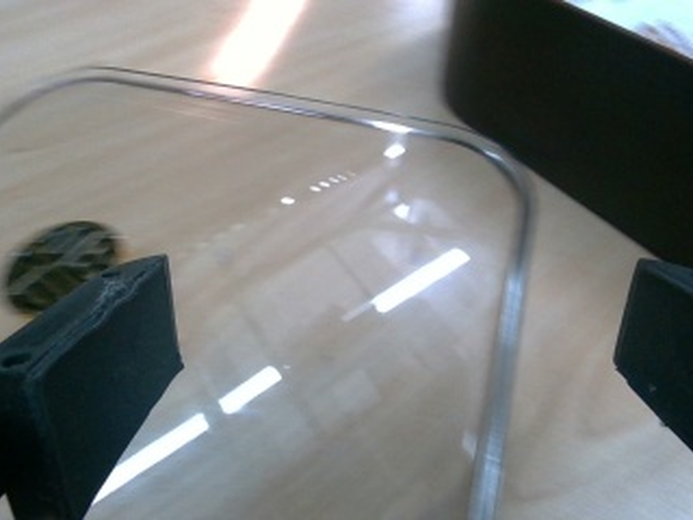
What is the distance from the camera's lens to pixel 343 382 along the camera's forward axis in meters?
0.141

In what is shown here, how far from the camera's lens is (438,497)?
121 mm

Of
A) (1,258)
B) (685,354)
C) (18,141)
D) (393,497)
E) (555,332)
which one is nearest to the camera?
(685,354)

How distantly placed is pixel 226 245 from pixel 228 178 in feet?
0.117

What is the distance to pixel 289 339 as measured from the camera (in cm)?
15.0

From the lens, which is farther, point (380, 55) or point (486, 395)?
point (380, 55)

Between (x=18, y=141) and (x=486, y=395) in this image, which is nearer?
(x=486, y=395)

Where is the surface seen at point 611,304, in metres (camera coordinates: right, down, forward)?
(0.087, 0.015, 0.152)

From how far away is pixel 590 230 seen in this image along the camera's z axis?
0.559ft

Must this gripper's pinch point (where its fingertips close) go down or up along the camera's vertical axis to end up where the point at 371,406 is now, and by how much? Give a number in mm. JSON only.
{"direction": "down", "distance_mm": 35}

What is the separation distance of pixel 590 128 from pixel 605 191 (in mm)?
24

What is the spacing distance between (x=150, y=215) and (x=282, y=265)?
2.36 inches

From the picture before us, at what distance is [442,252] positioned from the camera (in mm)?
167

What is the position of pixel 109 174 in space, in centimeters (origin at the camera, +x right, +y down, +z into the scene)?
(-10.1, -3.6, 20.0)

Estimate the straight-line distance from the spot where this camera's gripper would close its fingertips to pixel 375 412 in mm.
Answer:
43

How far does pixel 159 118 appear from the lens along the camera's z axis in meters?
0.221

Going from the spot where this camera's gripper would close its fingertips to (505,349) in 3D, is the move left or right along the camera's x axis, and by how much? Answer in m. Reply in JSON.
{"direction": "right", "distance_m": 0.038}

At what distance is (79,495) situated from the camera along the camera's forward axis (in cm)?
6.2

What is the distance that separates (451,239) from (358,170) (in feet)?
0.165

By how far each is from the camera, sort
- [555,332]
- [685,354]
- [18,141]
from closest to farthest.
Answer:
[685,354], [555,332], [18,141]

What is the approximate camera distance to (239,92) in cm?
23.1

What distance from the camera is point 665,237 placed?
0.154 m

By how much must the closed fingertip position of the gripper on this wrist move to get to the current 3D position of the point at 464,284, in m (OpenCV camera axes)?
(0.029, 0.001, 0.046)

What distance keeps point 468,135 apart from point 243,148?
9.8 cm

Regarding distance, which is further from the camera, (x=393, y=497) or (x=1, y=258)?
(x=1, y=258)

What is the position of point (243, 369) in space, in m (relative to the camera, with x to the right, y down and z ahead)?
(-0.032, 0.034, 0.145)

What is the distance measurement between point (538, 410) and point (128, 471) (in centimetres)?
11.6
